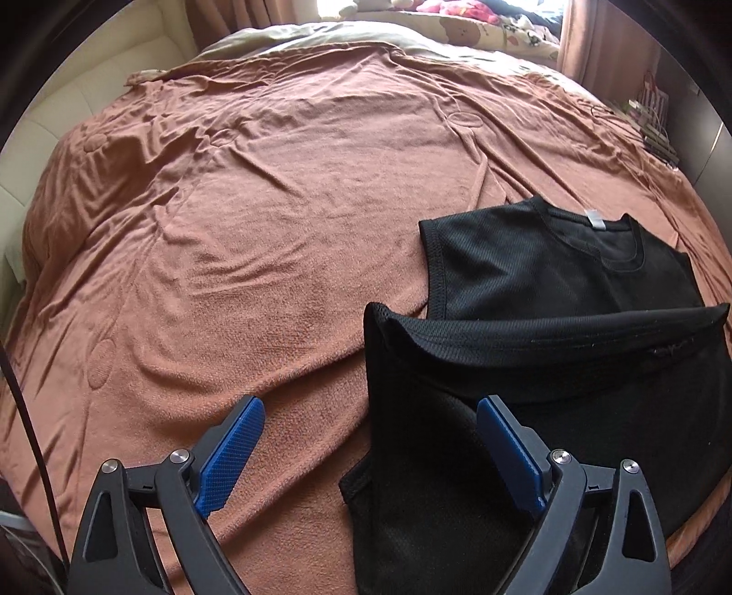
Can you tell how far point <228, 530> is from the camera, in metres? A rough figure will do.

0.11

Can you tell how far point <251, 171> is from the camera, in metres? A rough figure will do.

0.29

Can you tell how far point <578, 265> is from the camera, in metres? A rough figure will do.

0.19

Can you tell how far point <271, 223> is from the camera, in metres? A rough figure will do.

0.24

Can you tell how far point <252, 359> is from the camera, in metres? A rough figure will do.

0.17

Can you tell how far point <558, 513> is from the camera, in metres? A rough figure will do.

0.04

